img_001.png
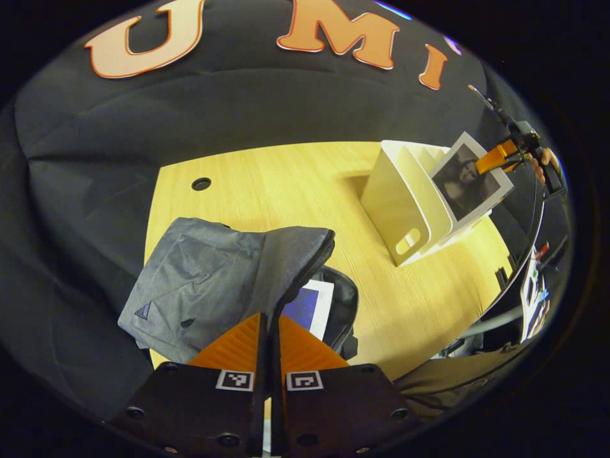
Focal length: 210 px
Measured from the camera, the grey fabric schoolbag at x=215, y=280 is 0.327 m away.
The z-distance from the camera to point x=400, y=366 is 0.306 m.
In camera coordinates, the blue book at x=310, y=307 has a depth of 0.331 m.
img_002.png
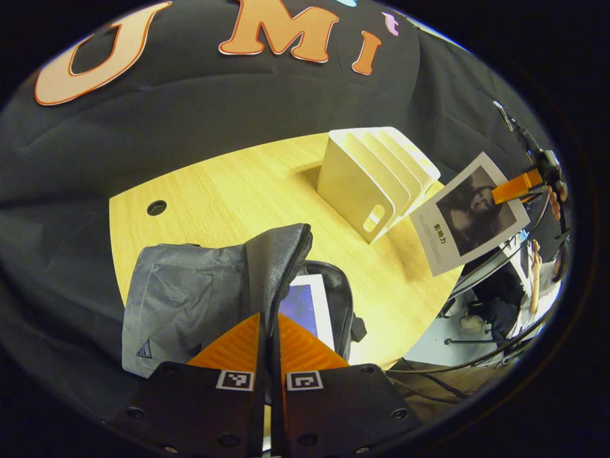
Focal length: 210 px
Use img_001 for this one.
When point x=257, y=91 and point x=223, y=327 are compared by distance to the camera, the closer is point x=223, y=327.
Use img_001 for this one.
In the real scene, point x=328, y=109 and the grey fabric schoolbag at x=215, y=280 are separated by 0.644 m, point to point.
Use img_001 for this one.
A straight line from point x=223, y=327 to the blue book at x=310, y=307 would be 0.154 m long.
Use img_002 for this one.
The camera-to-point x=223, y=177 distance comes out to 0.549 m.
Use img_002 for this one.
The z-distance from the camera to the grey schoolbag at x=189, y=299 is 0.286 m.
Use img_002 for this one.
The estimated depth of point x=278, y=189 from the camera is 0.558 m.
